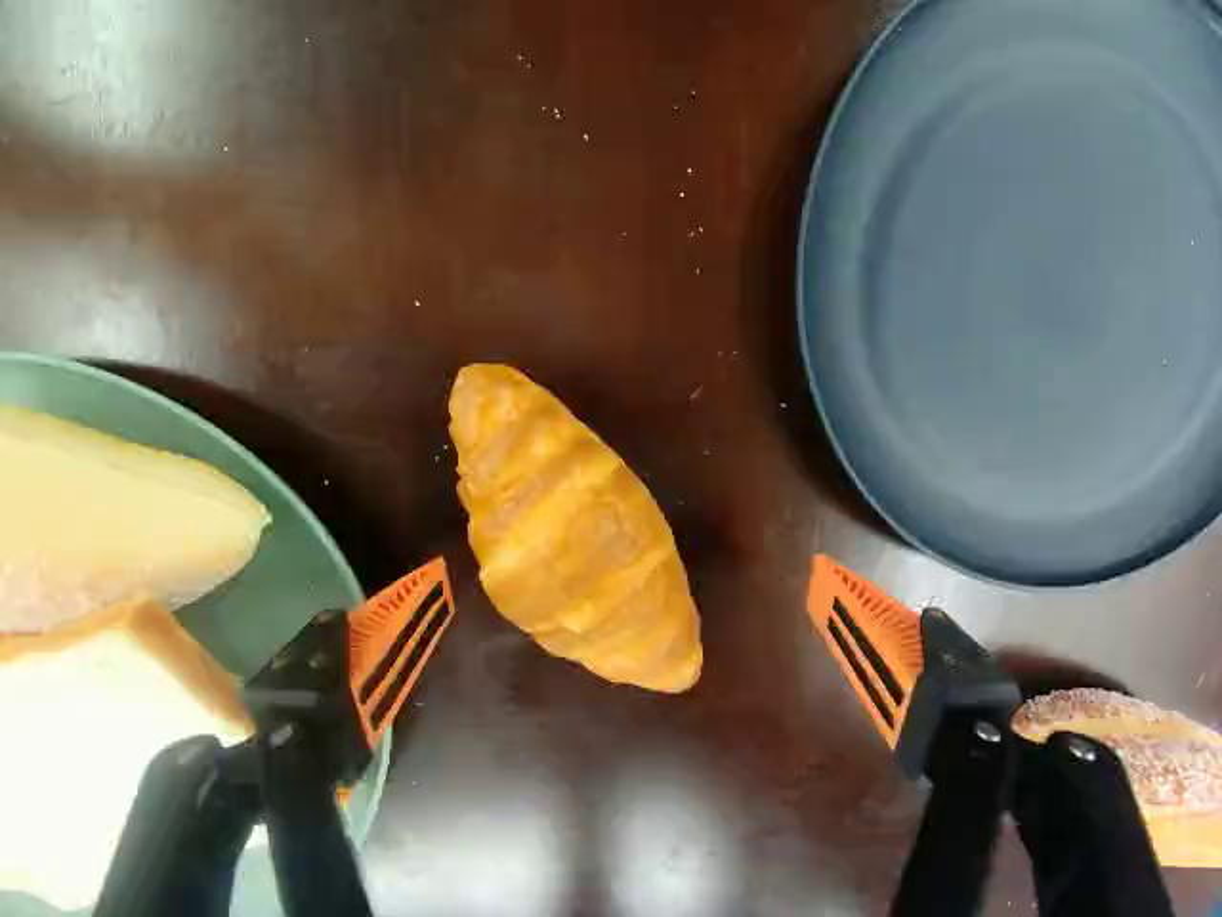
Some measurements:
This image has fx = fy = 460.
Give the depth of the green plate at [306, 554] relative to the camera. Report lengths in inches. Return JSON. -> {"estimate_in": 6.5}
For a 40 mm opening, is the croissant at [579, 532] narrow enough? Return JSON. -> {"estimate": false}
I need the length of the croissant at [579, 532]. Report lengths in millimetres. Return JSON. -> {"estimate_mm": 120}
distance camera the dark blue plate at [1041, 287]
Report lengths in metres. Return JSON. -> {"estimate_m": 0.188}
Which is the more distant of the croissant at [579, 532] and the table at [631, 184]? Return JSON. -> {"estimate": "table"}
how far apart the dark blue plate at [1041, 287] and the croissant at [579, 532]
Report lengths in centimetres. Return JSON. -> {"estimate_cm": 21.8}
